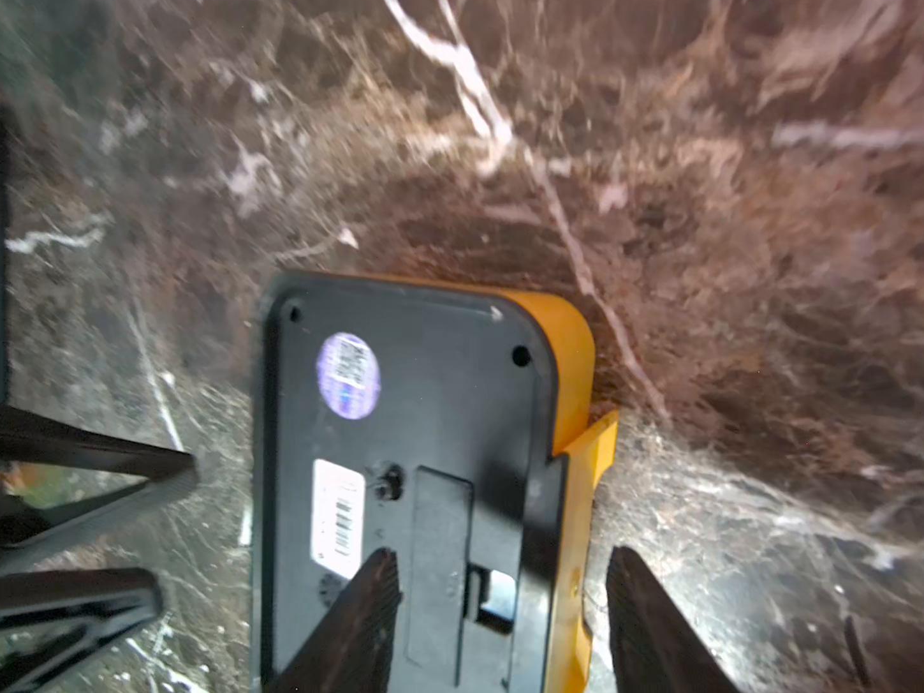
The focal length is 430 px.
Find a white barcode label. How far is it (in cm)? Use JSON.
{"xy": [340, 485], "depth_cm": 12.7}
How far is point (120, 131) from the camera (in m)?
0.23
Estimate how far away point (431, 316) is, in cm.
10.7
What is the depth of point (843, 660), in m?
0.11
